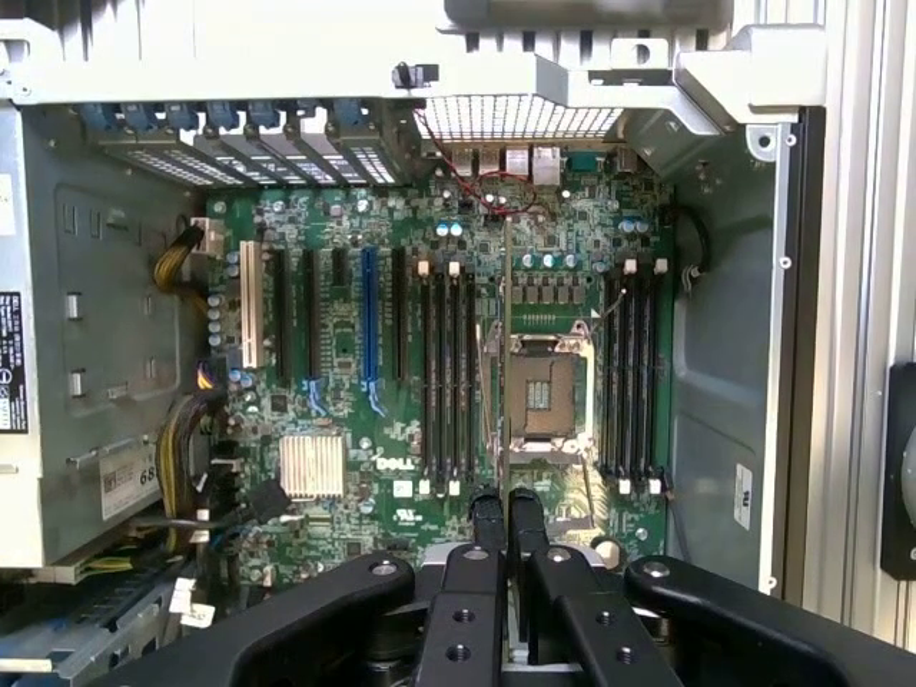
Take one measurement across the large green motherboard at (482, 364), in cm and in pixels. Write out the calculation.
Real span ≈ 30.6 cm
Endpoints: (229, 384), (670, 350)
Apparent span = √((670 − 229)² + (384 − 350)²) = 442 px
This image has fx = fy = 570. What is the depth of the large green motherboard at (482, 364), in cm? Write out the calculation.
Depth = focal length × real span ÷ apparent span = 570 × 30.6 ÷ 442 = 39.5 cm
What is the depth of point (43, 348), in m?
0.257
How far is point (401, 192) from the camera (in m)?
0.386
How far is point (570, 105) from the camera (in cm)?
24.7
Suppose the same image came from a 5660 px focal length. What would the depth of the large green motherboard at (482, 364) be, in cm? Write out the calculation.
Depth = focal length × real span ÷ apparent span = 5660 × 30.6 ÷ 442 = 391.8 cm
